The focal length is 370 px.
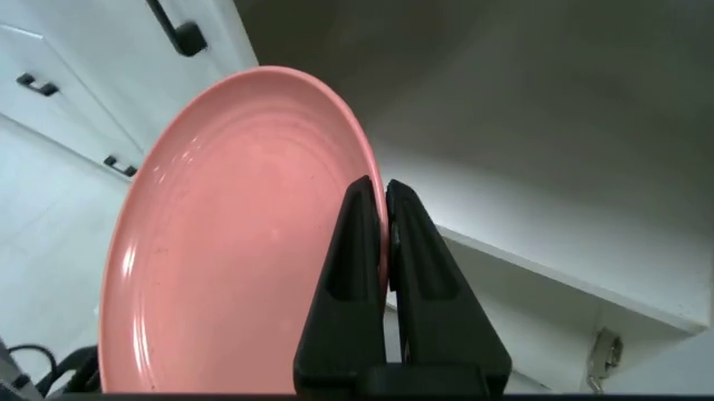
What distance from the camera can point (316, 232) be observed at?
0.142 m

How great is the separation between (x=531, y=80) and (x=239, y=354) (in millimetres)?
436

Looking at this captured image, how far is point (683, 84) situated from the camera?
1.271 ft

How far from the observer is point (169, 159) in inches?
7.25

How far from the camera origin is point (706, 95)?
374mm

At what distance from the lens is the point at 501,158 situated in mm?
375

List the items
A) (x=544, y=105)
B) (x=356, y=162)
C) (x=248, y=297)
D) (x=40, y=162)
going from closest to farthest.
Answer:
(x=356, y=162), (x=248, y=297), (x=544, y=105), (x=40, y=162)

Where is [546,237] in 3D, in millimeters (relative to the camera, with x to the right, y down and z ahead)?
(167, 32, 316)

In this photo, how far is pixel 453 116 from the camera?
1.390ft

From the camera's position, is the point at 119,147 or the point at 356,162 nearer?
the point at 356,162

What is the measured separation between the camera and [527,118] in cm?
40.0

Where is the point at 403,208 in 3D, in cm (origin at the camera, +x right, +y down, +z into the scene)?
(1.4, 0.2, 10.6)

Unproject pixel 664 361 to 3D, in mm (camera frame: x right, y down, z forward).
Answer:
(253, 130, 294)

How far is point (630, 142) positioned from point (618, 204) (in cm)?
8.1

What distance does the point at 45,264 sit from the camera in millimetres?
981

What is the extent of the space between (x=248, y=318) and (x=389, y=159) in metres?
0.278

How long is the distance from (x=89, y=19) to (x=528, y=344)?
66.0cm

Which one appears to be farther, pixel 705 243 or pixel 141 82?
pixel 141 82

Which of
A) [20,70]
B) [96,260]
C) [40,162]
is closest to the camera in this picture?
[20,70]

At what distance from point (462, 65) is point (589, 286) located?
0.311 m

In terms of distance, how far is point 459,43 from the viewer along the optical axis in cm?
50.0

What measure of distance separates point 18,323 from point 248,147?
1.117 metres

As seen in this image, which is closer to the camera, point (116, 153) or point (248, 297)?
point (248, 297)
